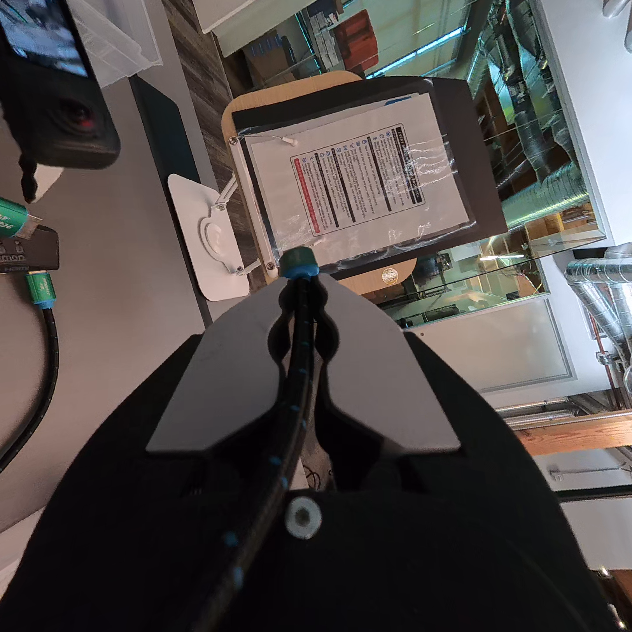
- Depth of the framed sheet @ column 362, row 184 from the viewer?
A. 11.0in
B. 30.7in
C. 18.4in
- C.
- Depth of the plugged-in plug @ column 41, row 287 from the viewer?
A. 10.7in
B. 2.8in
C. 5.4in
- A.
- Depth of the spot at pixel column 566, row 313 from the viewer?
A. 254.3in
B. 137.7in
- B.
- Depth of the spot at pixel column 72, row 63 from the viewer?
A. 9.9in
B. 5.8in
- B.
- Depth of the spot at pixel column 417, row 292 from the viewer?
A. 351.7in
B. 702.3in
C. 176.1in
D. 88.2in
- C.
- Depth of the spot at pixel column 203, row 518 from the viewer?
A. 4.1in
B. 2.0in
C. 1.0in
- B.
